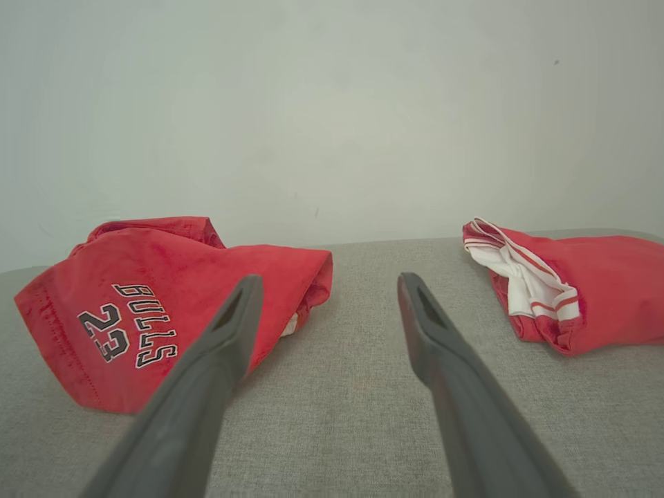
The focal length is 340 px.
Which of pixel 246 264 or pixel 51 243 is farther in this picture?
pixel 51 243

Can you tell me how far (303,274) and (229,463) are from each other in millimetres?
135

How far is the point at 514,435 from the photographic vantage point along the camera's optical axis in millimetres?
58

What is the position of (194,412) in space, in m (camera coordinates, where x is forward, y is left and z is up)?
(0.065, 0.027, -0.033)

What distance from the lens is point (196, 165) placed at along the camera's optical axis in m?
0.615

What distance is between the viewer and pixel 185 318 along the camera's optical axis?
242mm

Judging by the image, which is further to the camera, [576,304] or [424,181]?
[424,181]

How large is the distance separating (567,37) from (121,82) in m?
0.687

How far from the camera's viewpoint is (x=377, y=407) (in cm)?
21.0

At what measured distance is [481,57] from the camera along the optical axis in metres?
0.496

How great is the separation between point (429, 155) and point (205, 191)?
398 mm

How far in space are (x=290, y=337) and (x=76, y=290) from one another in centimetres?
15.4

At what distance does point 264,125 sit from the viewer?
1.881ft

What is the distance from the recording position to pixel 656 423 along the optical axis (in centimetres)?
17.5

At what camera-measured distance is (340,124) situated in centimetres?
55.7

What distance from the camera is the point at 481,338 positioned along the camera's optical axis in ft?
0.826

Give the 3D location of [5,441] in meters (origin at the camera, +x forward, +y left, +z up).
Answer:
(0.225, 0.232, -0.136)

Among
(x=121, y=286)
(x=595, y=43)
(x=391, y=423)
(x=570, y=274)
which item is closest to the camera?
(x=391, y=423)

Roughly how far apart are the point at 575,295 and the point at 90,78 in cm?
74.5

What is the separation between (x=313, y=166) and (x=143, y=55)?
31.8 cm

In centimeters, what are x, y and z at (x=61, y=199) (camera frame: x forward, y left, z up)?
(67.9, 53.4, 9.8)

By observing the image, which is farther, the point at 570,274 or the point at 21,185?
the point at 21,185

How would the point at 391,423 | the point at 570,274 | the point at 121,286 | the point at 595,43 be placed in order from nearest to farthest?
the point at 391,423 < the point at 121,286 < the point at 570,274 < the point at 595,43
